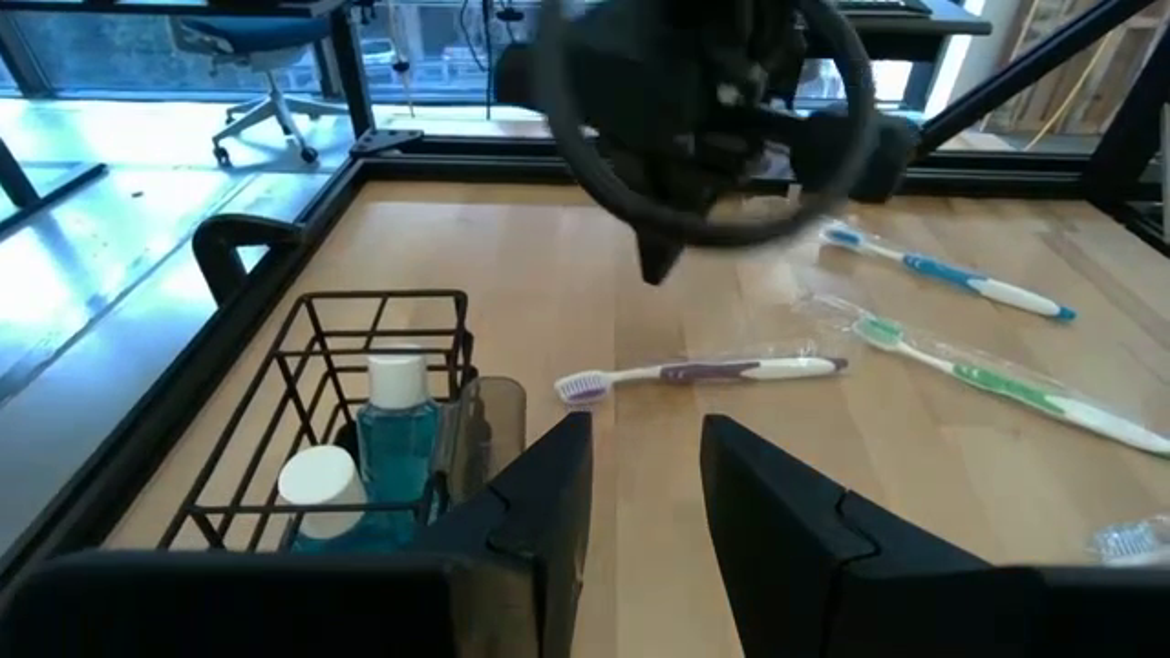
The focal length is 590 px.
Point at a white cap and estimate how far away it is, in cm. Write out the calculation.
Location: (395, 368)
Opposite edges: (370, 382), (426, 382)
Apparent size = 426 − 370 = 56 px
Actual size ≈ 2.2 cm
Depth = focal length × actual size / apparent size = 590 × 2.2 / 56 = 23.2 cm
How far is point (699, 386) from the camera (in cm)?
36.5
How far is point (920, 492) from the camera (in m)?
0.306
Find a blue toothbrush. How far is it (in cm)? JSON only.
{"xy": [838, 234], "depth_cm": 50.0}
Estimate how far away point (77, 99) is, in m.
3.126
